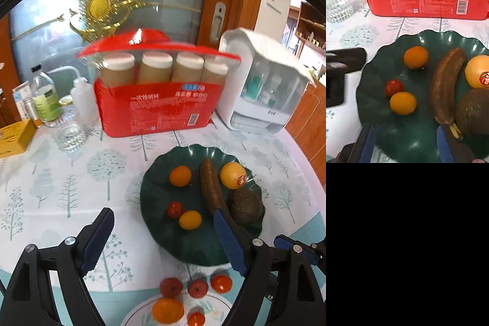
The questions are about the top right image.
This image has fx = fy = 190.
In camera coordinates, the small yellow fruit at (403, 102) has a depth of 24.4 cm.
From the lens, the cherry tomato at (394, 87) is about 26.5 cm away.
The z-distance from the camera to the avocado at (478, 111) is 20.0 cm.
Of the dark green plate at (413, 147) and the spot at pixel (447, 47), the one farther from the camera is the spot at pixel (447, 47).
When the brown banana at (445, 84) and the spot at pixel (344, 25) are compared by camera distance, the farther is the spot at pixel (344, 25).
